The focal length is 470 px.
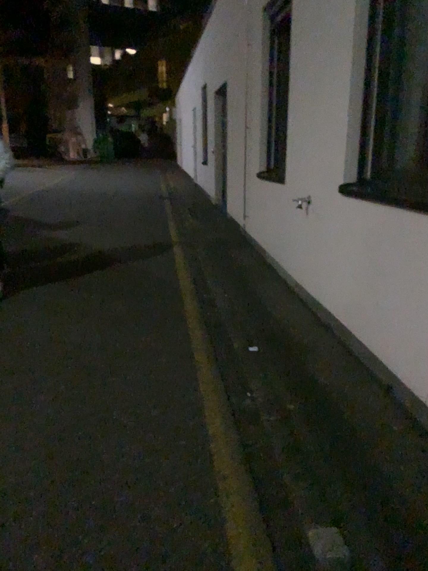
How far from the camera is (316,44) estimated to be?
3.35 m

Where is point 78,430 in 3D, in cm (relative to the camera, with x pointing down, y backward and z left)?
(74, -229, 66)

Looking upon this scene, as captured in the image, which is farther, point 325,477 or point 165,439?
point 165,439

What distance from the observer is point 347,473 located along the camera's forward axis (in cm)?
198

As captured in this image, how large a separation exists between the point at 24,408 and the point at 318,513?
61.5 inches

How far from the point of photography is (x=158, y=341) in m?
3.31

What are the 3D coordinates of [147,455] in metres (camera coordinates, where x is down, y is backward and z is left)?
(0.80, -2.13, 0.30)

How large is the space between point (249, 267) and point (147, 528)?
341 cm

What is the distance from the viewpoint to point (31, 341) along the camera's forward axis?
10.7 ft

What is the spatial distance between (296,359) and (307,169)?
4.91 feet

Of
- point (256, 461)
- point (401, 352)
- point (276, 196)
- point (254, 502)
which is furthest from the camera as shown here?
point (276, 196)

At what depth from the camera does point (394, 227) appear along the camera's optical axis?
2.46 metres

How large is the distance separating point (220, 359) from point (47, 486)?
4.61 ft

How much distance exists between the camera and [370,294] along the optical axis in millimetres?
2662

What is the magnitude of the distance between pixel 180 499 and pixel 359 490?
71 cm

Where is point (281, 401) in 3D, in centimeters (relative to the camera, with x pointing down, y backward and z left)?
(66, -253, -37)

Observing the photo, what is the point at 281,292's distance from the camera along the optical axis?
165 inches

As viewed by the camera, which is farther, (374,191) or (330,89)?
(330,89)

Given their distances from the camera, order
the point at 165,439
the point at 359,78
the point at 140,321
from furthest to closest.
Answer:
the point at 140,321, the point at 359,78, the point at 165,439

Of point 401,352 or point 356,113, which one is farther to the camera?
point 356,113

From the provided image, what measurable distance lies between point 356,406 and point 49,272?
11.2ft

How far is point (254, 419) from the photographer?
2.42 meters

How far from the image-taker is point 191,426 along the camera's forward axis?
2357 millimetres
